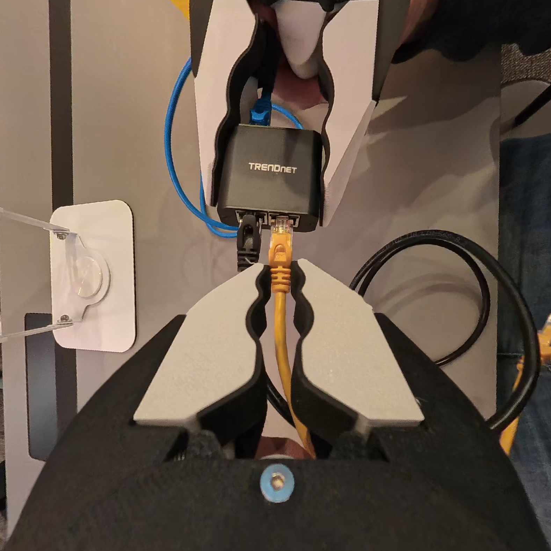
Which of the spot at (331, 44) or the spot at (375, 269) is the shorter distance from the camera? the spot at (331, 44)
Which of the spot at (112, 353) or the spot at (13, 356) is the shorter distance from the camera? the spot at (112, 353)
Which of the spot at (502, 5) or the spot at (301, 460) is the shorter distance from the camera? the spot at (301, 460)
